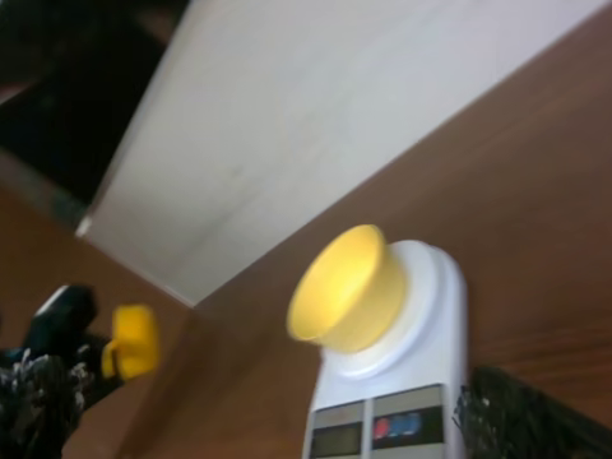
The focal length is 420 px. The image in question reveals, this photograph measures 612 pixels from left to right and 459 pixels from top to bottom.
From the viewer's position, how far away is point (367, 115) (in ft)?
2.06

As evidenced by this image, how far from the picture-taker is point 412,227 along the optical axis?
1.629ft

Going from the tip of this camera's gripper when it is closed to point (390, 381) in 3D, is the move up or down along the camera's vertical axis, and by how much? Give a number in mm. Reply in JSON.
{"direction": "down", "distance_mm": 83}

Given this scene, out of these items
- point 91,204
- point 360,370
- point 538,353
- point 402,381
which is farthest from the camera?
point 91,204

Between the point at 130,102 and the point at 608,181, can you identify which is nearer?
the point at 608,181

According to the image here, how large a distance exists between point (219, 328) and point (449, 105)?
1.931 feet

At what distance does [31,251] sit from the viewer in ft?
3.15

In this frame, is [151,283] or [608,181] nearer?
[608,181]

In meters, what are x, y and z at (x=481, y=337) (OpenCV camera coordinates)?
(0.130, 0.080, 0.319)

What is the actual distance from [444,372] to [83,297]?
361mm

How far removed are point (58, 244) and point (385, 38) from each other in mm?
916

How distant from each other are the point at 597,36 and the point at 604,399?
38.9 cm

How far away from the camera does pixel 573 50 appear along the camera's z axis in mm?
466

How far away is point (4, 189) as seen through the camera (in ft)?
3.26

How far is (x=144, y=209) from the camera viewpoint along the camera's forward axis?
36.14 inches

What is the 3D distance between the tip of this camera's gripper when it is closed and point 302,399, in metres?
0.39

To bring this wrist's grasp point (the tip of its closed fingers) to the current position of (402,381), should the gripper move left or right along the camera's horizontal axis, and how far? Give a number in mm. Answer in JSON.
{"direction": "right", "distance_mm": 80}

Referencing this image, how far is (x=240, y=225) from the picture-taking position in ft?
2.86

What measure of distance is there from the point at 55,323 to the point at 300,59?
46.2 centimetres

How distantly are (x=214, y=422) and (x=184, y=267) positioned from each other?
0.52m

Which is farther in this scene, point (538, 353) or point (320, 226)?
point (320, 226)

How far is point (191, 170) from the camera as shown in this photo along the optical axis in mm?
798

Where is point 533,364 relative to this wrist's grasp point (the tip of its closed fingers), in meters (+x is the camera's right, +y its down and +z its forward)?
(0.152, 0.051, 0.180)

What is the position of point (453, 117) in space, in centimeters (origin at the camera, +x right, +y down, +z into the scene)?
(20.5, -15.6, 59.7)

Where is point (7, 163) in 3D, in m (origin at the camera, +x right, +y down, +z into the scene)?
(-0.732, -0.161, 0.949)

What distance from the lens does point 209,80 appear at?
0.65 meters

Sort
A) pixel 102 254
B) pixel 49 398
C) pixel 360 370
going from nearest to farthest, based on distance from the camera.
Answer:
pixel 49 398 → pixel 360 370 → pixel 102 254
